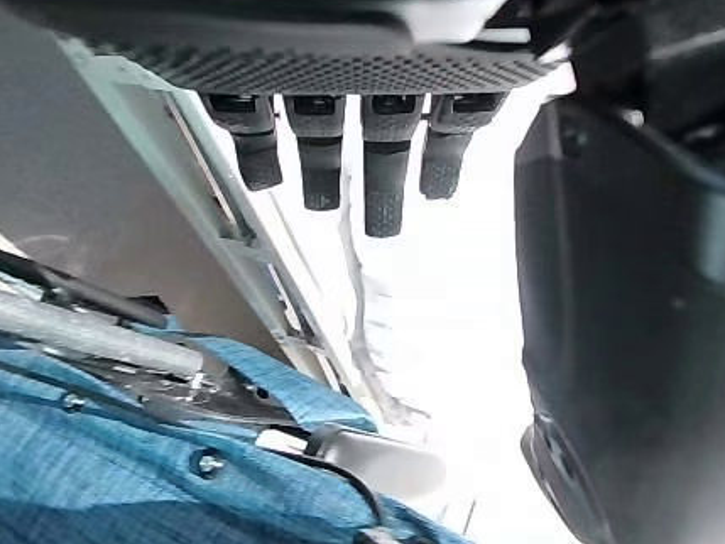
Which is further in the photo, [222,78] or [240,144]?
[240,144]

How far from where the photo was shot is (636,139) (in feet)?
0.180

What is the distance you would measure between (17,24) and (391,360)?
62.2cm

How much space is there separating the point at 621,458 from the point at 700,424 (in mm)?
13

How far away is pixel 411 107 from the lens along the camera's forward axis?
12.8 centimetres

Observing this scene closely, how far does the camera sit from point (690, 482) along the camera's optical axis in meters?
0.065

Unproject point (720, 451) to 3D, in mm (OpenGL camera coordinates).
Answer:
(43, -22, -62)

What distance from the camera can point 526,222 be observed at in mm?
73

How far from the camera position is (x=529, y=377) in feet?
0.272

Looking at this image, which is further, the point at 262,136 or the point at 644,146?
the point at 262,136

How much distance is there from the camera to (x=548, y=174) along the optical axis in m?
0.067

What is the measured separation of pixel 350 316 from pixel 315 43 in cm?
51.2

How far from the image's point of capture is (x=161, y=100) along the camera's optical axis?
1.289 feet

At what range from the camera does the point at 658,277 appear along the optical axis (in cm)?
5.6

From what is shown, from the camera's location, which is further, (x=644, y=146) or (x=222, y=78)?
(x=222, y=78)

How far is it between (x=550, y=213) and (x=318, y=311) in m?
0.483

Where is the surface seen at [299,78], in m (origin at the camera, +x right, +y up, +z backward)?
(-0.010, 0.030, -0.079)

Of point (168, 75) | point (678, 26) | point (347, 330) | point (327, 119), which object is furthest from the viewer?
point (347, 330)

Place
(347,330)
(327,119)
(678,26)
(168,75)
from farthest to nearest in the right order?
(347,330), (327,119), (168,75), (678,26)

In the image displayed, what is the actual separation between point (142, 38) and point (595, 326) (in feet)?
0.214

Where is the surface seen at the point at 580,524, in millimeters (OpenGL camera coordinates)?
(36, -41, -84)

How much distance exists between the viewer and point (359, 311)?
0.570m
